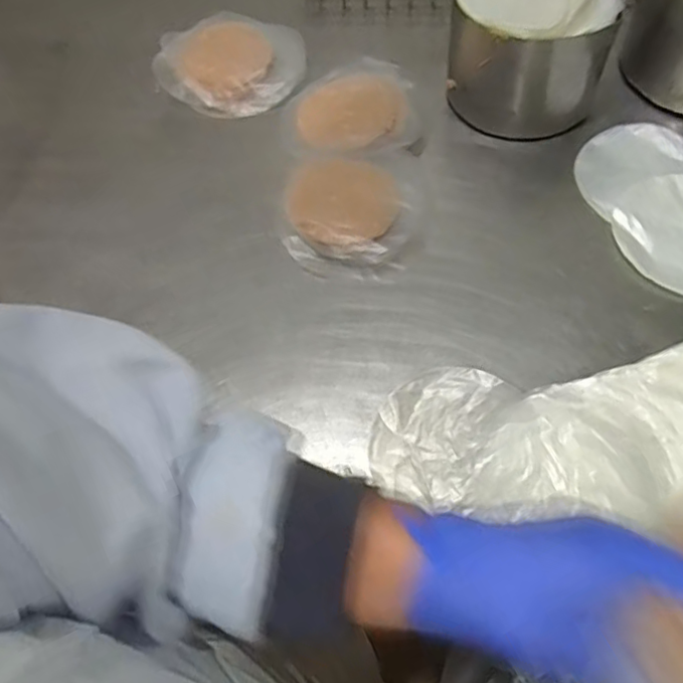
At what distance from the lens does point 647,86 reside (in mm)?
572

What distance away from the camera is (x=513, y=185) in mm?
551

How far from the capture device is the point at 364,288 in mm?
513

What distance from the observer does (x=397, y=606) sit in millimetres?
281

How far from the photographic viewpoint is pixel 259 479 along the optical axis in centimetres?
29.9

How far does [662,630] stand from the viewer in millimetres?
274

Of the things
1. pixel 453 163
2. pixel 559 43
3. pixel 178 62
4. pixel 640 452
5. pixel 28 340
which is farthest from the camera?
pixel 178 62

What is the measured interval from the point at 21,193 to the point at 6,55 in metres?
0.22

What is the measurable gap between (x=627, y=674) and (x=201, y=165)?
20.11 inches

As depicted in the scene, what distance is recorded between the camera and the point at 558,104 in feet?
1.79

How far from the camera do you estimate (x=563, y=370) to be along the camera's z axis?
46.0 centimetres

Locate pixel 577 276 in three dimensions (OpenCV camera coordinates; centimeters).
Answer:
(19.7, -5.5, 49.9)

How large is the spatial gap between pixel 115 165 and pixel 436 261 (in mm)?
328

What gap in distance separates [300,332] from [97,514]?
0.905 ft

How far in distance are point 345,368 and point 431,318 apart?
0.263 feet

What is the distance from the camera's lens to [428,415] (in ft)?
1.51

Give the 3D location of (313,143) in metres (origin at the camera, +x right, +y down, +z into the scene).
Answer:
(-0.025, -0.181, 0.557)

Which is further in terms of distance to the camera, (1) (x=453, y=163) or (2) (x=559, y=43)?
(1) (x=453, y=163)

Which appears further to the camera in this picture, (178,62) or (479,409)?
(178,62)

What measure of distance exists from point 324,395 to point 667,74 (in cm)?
43.8

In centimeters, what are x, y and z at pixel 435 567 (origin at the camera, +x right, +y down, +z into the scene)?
(4.2, 10.0, 28.0)

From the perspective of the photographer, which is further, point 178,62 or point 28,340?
point 178,62

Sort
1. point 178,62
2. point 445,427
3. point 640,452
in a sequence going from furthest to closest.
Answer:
point 178,62 > point 445,427 > point 640,452
